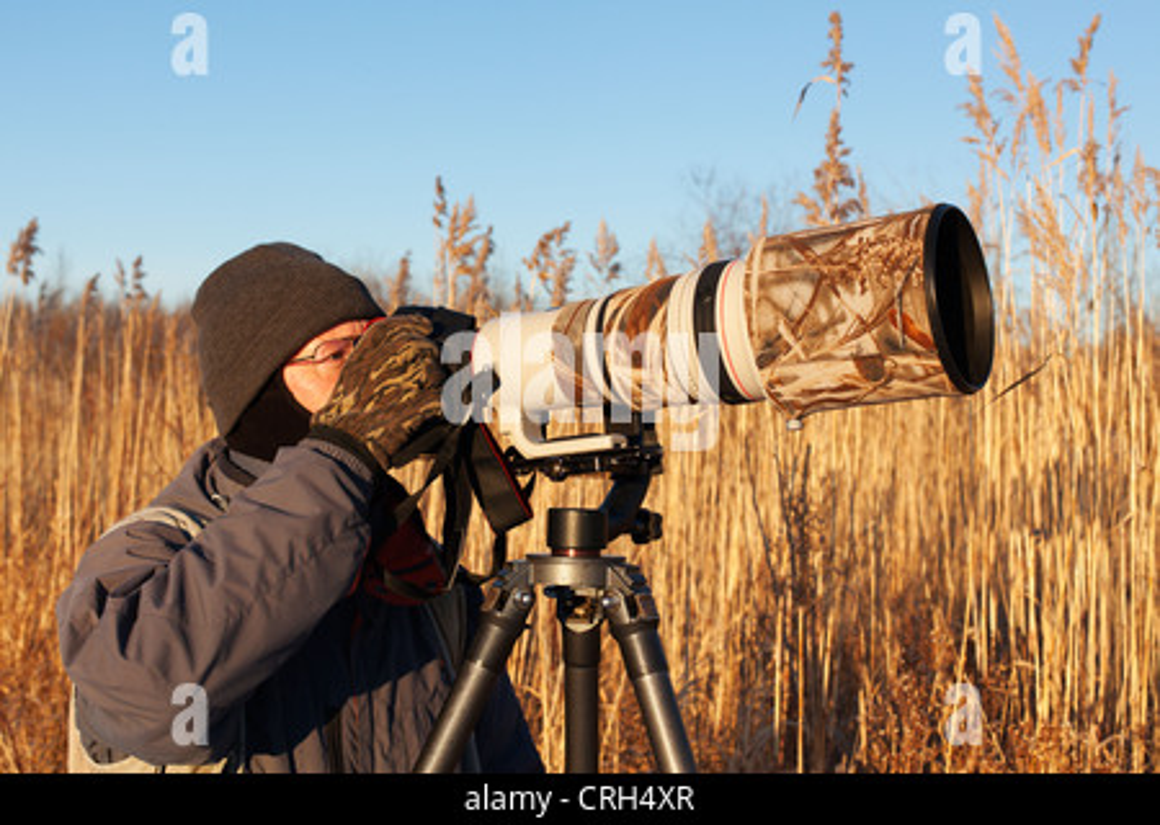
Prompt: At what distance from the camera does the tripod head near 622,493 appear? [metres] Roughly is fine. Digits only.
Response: 1.92

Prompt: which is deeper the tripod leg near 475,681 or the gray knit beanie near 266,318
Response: gray knit beanie

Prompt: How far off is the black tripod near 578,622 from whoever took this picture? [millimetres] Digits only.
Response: 1825

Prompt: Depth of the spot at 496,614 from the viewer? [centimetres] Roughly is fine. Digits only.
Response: 179

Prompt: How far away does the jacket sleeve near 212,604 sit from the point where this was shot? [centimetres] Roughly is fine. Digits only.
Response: 168

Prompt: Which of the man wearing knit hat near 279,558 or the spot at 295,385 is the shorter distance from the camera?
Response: man wearing knit hat near 279,558

